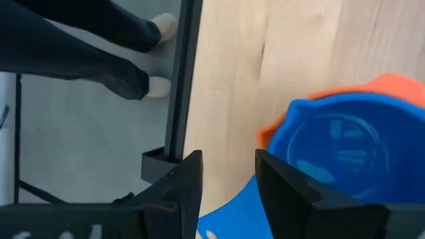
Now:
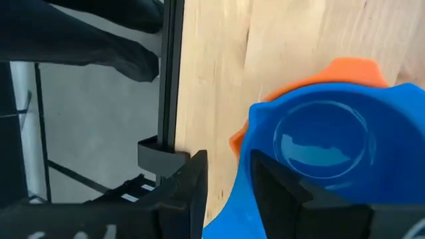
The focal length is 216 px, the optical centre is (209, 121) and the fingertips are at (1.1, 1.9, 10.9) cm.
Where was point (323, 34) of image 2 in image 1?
[336, 50]
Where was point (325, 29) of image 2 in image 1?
[338, 45]
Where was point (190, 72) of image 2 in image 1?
[203, 81]
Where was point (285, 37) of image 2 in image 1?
[301, 51]
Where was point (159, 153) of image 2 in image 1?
[166, 164]
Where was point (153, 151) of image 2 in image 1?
[159, 162]
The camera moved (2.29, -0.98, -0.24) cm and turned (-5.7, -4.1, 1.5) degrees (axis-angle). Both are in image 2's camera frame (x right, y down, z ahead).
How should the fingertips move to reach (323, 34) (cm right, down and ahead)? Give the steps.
In image 1: (336, 50)
Lens distortion: small
With the camera's turn undone = (336, 50) rotated by (5.7, 4.1, -1.5) degrees = (361, 17)
Parallax in x = 361 − 323 = 38 px
Pixels from centre = 361 − 209 = 152 px
Depth = (focal length × move right − pixels from centre × move ahead) ÷ parallax = (216 × 2.29 − 152 × (-0.24)) ÷ 38 = (494.64 − (-36.48)) ÷ 38 = 531.12 ÷ 38 = 14.0 cm
Right of the camera = (x − centre x) × depth ÷ focal length = (323 − 209) × 14.0 ÷ 216 = 7.4 cm
Down from the camera = (y − centre y) × depth ÷ focal length = (34 − 121) × 14.0 ÷ 216 = -5.6 cm
Offset = (right, down, depth) − fingertips = (7.4, -5.6, 14.0) − (1.1, 1.9, 10.9) = (6.3, -7.5, 3.1) cm
Would the fingertips close on that exact spot? no
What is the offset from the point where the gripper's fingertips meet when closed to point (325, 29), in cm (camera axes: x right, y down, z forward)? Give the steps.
In image 1: (338, 45)
Lens distortion: small
With the camera's turn undone = (338, 45) rotated by (5.7, 4.1, -1.5) degrees = (364, 11)
Parallax in x = 364 − 325 = 39 px
Pixels from centre = 364 − 209 = 155 px
Depth = (focal length × move right − pixels from centre × move ahead) ÷ parallax = (216 × 2.29 − 155 × (-0.24)) ÷ 39 = (494.64 − (-37.2)) ÷ 39 = 531.84 ÷ 39 = 13.6 cm
Right of the camera = (x − centre x) × depth ÷ focal length = (325 − 209) × 13.6 ÷ 216 = 7.3 cm
Down from the camera = (y − centre y) × depth ÷ focal length = (29 − 121) × 13.6 ÷ 216 = -5.8 cm
Offset = (right, down, depth) − fingertips = (7.3, -5.8, 13.6) − (1.1, 1.9, 10.9) = (6.2, -7.7, 2.7) cm
Would the fingertips close on that exact spot? no
